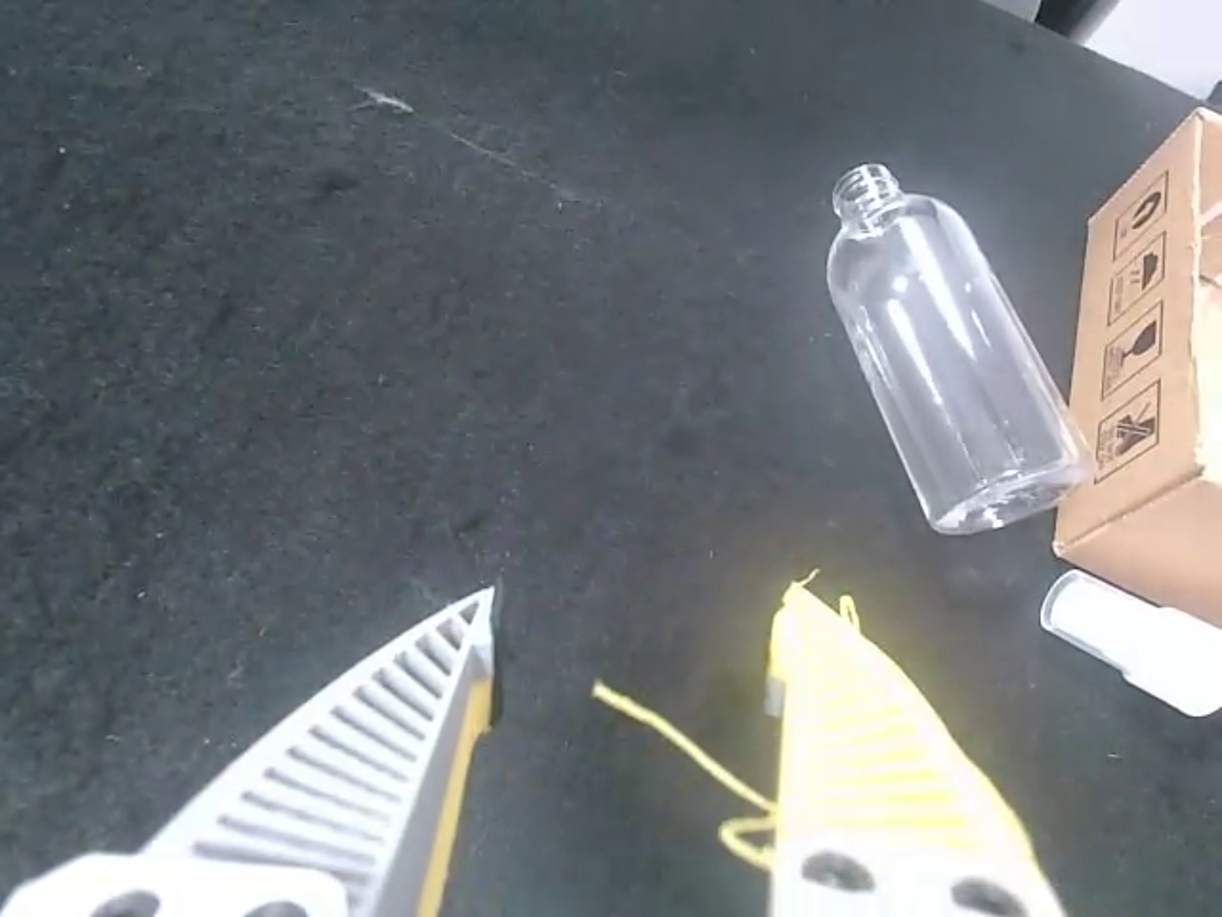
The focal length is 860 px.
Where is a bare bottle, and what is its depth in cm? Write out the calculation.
Location: (955, 371)
Opposite edges: (863, 164), (1021, 518)
Size in pixels = √((1021 − 863)² + (518 − 164)²) = 388 px
Real size ≈ 10.7 cm
Distance from the camera = focal length × real size ÷ size in pixels = 860 × 10.7 ÷ 388 = 23.7 cm
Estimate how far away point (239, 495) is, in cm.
20.6
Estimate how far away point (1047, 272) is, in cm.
29.8
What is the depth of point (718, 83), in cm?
30.8
